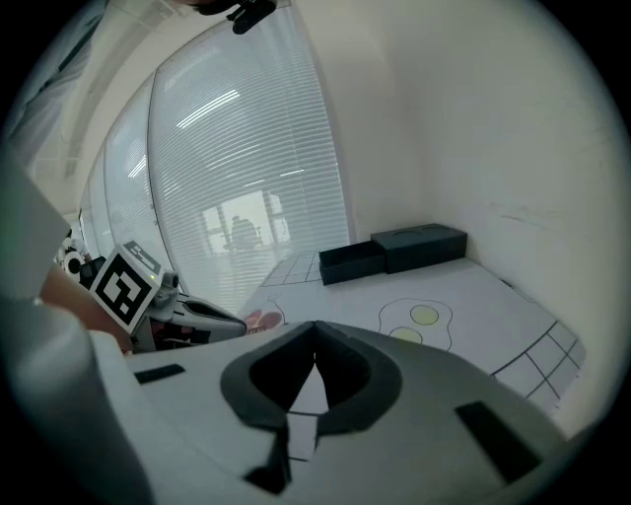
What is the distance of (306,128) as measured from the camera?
0.484 metres

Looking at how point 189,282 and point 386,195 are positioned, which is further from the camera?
point 189,282

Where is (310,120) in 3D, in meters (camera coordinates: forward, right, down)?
(0.471, -0.022, -0.508)

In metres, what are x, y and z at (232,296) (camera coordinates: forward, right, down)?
(0.756, -0.469, 0.254)

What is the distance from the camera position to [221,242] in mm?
661

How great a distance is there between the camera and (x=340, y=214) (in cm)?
57.9

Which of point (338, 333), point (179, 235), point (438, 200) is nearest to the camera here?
point (338, 333)

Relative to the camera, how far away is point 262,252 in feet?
2.161

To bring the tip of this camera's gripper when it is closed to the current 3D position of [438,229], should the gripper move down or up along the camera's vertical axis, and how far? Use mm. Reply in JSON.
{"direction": "up", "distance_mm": 118}

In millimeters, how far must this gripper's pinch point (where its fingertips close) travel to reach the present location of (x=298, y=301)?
232

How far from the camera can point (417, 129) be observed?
371 mm

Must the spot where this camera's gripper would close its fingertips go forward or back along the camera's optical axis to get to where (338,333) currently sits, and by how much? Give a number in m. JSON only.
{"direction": "back", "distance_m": 0.024}

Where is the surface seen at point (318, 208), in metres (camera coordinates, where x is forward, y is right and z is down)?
(0.581, 0.013, -0.170)

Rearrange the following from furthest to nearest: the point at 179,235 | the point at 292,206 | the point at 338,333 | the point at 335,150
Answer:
the point at 179,235, the point at 292,206, the point at 335,150, the point at 338,333

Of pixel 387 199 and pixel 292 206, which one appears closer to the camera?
pixel 387 199

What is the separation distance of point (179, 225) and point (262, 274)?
561 mm

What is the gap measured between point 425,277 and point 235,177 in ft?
2.493

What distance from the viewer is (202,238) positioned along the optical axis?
66.3 centimetres

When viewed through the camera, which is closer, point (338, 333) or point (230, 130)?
point (338, 333)

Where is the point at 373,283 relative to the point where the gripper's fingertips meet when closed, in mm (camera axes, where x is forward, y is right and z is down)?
(218, 139, 21)

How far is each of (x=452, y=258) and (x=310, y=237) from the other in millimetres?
497

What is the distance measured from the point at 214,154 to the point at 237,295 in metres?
0.722

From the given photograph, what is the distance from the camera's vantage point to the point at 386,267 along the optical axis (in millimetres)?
340

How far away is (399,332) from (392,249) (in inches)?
7.47

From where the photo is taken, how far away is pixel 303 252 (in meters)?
0.642

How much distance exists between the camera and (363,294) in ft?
0.978

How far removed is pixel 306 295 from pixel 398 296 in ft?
0.664
